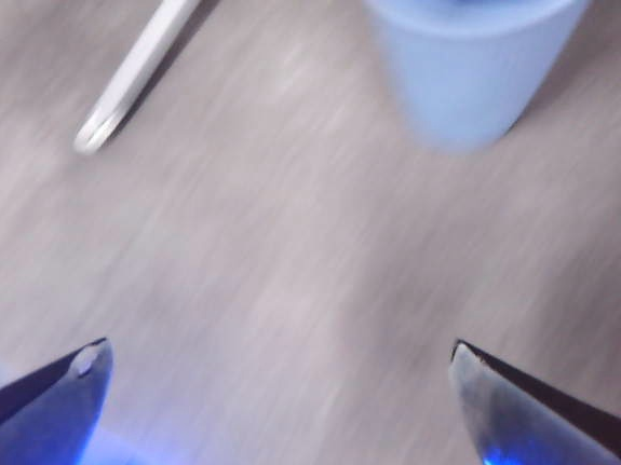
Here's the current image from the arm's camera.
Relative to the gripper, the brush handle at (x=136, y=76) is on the left.
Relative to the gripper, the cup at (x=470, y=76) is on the right.
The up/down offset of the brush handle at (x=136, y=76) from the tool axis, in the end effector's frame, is 6.8 cm up.
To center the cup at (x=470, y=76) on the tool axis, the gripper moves 6.2 cm right and 7.0 cm up.
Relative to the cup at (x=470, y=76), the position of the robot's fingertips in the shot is lower.
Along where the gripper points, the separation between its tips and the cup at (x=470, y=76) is 5.8 cm.
